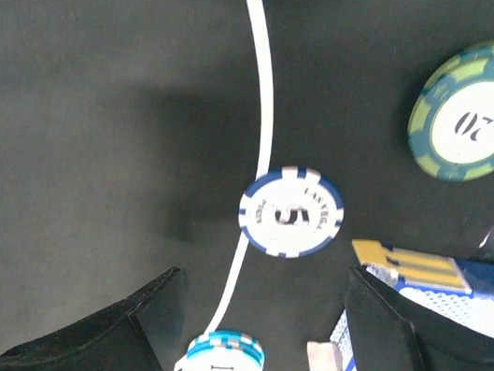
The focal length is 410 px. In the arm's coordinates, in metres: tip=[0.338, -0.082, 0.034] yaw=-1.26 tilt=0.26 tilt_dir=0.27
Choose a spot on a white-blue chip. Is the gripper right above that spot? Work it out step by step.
White-blue chip: at (290, 204)
Spot straight below the gripper: (264, 246)
Offset right in the picture ≈ 0.010 m
Offset up in the picture ≈ 0.020 m
Picture right, in the arm's axes = (cos(yaw), sin(yaw)) = (cos(-1.26), sin(-1.26)) = (0.306, -0.952)
Picture up, in the arm's axes = (-sin(yaw), cos(yaw)) = (0.952, 0.306)
Move = offset right * picture right + offset up * picture up = 0.010 * (0.306, -0.952) + 0.020 * (0.952, 0.306) = (0.022, -0.003) m
New position = tip + move = (0.338, -0.082) + (0.022, -0.003) = (0.360, -0.085) m
Distance to move = sqrt(0.022^2 + (-0.003)^2) = 0.022 m
Lined up (within 0.02 m)? 0.022 >= 0.02, so no
